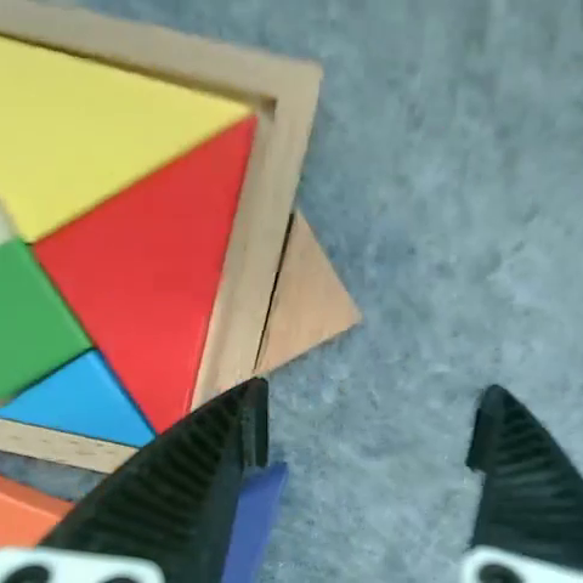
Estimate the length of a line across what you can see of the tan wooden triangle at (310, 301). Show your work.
True span ≈ 2.3 cm
Opposite edges: (275, 293), (360, 314)
Span in the image = √((360 − 275)² + (314 − 293)²) = 88 px
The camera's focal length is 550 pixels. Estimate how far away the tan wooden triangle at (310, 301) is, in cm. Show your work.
Distance from the camera = focal length × true span ÷ span in the image = 550 × 2.3 ÷ 88 = 14.4 cm
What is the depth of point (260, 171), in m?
0.141
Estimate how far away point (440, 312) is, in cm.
15.3
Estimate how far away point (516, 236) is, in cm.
14.9
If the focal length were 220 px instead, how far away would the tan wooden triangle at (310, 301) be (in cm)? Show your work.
Distance from the camera = focal length × true span ÷ span in the image = 220 × 2.3 ÷ 88 = 5.7 cm
